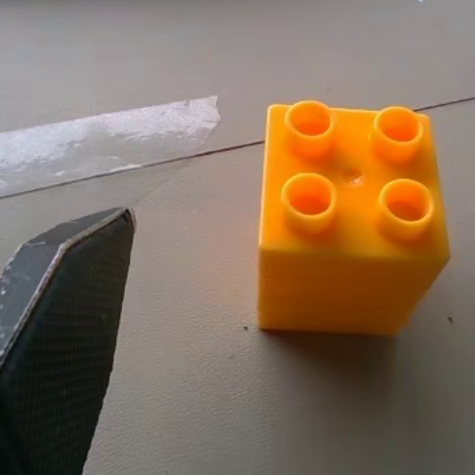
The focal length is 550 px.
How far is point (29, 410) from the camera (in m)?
0.06
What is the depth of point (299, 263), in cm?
9.1
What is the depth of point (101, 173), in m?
0.13
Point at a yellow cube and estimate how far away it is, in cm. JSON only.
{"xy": [351, 220], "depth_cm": 9.1}
